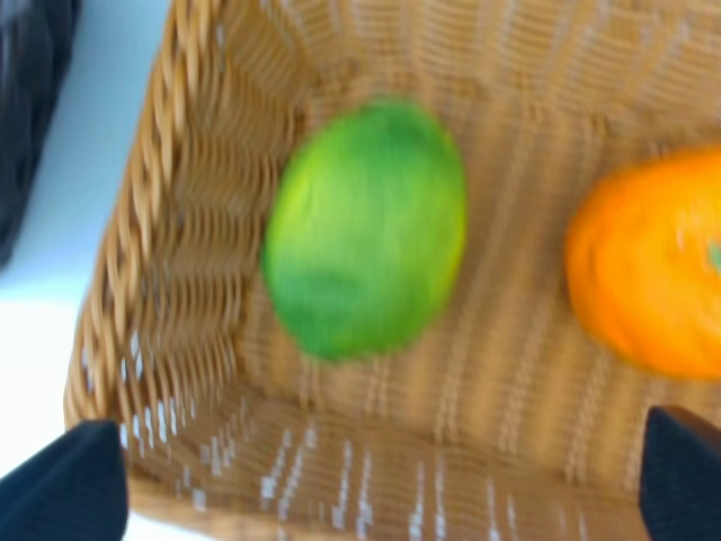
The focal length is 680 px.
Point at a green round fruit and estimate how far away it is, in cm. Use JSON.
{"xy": [366, 225], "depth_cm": 19.2}
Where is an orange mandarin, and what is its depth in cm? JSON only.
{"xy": [653, 265], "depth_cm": 19.1}
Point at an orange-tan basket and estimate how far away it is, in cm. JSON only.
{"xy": [181, 283], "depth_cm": 20.8}
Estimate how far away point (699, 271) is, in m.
0.189
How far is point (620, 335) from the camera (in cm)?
20.1
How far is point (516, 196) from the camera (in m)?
0.250
